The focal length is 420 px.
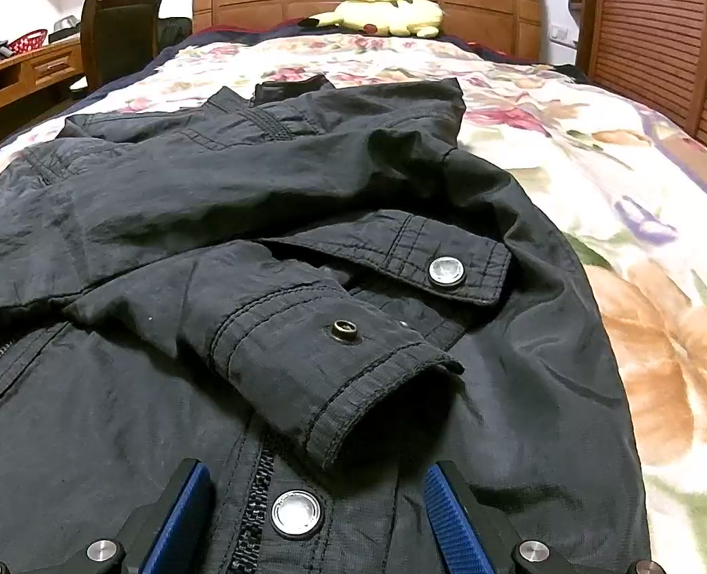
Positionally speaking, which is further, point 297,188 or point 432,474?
point 297,188

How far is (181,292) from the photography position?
0.145 meters

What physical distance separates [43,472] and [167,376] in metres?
0.056

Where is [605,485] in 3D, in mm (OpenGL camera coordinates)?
(73, -52, -98)

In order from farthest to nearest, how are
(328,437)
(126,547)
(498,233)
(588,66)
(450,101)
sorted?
(588,66), (450,101), (498,233), (328,437), (126,547)

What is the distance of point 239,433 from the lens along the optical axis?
119 mm

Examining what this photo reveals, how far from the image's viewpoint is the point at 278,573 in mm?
87

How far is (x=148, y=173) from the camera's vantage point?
200 mm

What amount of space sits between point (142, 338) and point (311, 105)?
187 mm

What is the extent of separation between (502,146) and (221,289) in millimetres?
326

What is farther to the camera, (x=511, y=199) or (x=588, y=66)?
(x=588, y=66)

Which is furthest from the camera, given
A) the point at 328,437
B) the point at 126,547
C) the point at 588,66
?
the point at 588,66

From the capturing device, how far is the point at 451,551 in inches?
3.19

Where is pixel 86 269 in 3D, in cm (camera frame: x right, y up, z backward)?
(-11.4, 1.1, -16.2)

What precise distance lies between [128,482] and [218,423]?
3.4 centimetres

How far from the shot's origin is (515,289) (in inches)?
6.32

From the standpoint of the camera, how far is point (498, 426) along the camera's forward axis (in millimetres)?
120

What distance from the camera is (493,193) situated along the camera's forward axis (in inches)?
7.23

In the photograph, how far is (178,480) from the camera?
0.090 metres

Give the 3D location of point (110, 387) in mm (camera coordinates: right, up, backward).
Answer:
(-85, -33, -133)

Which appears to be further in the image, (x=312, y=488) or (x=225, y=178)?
(x=225, y=178)

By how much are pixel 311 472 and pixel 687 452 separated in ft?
0.445

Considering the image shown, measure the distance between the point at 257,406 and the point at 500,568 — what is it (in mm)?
74
